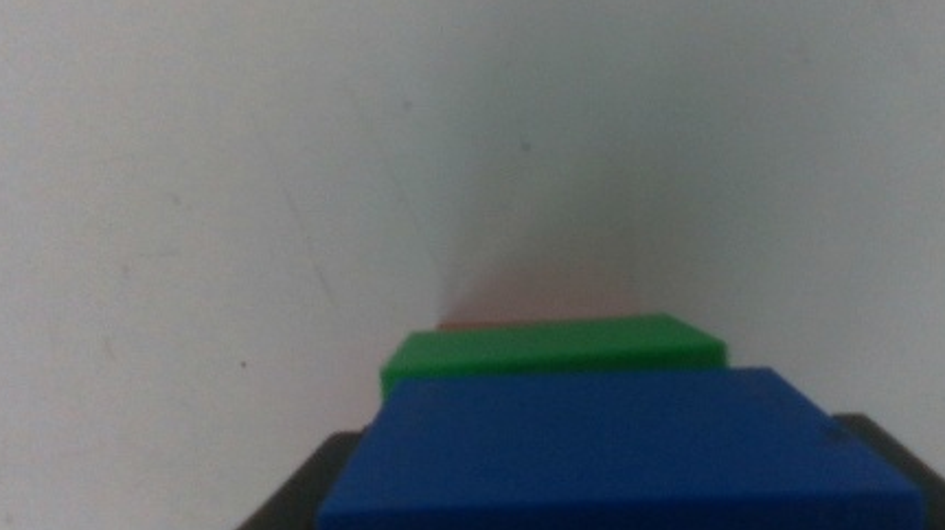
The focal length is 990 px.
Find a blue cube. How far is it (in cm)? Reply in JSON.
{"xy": [615, 507], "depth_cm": 10.3}
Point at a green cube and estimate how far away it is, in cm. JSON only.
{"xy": [553, 353], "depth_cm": 21.5}
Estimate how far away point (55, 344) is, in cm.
23.4
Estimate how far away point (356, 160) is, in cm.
23.8
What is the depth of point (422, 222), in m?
0.24
